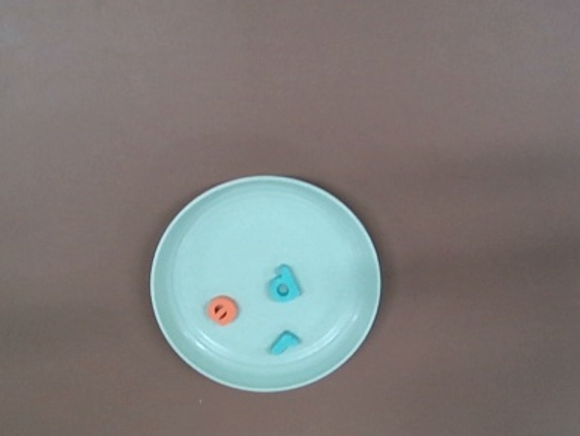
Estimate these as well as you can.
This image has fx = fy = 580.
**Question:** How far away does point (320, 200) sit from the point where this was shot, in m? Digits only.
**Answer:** 0.493

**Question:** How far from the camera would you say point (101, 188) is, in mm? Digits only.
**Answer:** 508

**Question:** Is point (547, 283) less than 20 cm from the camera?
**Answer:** Nope

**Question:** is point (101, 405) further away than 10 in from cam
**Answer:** Yep

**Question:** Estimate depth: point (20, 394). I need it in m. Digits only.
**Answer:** 0.556

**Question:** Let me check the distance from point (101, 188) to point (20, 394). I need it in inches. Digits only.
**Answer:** 8.7

